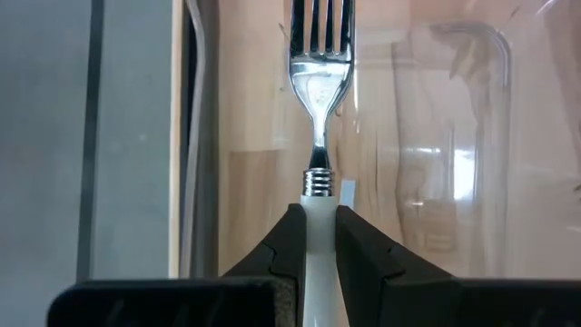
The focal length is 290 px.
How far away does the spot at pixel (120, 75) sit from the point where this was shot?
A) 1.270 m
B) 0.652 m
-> A
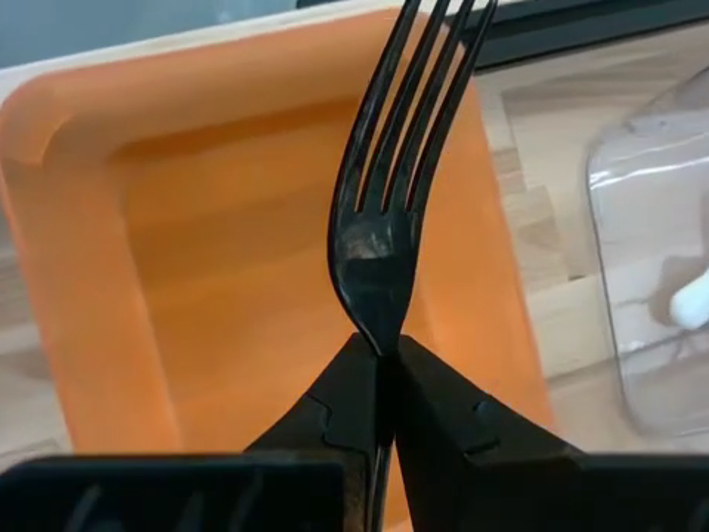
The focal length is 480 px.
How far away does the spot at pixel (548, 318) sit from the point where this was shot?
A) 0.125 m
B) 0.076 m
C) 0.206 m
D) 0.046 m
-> C
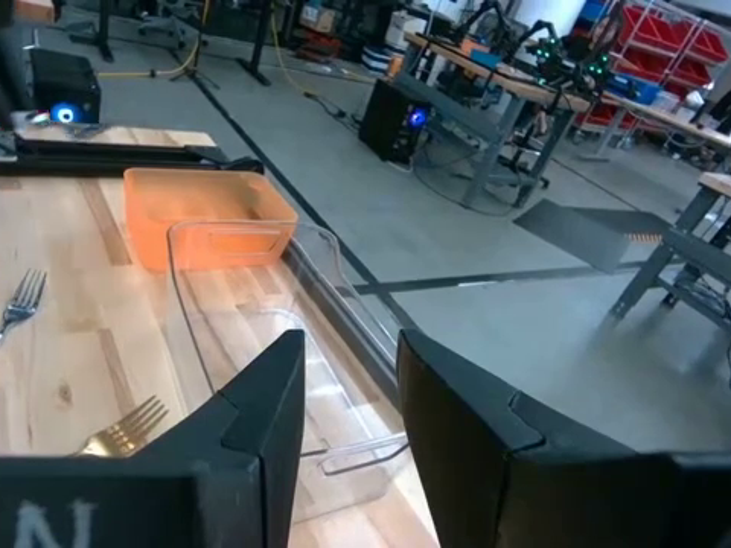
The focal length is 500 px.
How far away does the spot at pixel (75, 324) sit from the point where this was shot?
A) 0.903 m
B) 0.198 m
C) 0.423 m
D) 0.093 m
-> C
